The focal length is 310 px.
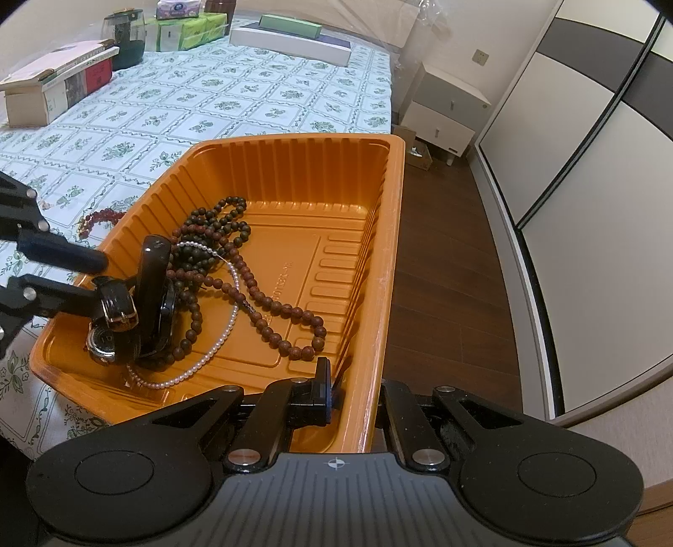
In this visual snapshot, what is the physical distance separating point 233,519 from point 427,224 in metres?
1.357

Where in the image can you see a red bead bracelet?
[100, 219]

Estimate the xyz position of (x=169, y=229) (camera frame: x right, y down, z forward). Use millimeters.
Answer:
(-147, -54, 247)

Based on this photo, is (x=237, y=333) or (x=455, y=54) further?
(x=455, y=54)

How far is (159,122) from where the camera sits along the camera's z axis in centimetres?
37.6

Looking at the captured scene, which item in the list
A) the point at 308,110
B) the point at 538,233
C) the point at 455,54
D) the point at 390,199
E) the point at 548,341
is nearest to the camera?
the point at 390,199

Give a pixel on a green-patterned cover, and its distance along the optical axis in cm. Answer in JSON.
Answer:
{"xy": [210, 97], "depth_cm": 45.6}

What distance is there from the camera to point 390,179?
20.4 centimetres

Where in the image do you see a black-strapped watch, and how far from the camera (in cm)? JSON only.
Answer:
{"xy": [155, 290], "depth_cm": 17.1}

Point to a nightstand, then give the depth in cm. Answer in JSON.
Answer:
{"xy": [446, 109], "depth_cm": 141.9}

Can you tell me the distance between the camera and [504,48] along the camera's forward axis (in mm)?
1267

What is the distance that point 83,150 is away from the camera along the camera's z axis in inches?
11.94

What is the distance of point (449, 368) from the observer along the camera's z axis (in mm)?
914

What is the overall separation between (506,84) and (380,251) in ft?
6.953

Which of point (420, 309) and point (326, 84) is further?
point (420, 309)

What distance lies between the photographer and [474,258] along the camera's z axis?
125.4cm

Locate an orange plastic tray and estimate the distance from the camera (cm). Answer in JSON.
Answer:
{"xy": [378, 261], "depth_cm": 15.2}

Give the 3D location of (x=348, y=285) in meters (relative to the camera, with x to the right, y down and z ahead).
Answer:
(0.009, -0.004, 0.227)

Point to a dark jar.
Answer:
(126, 38)

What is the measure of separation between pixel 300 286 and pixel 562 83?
5.479 feet

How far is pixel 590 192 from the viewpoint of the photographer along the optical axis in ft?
2.718

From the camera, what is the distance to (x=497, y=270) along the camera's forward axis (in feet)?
4.135

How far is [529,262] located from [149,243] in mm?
1340
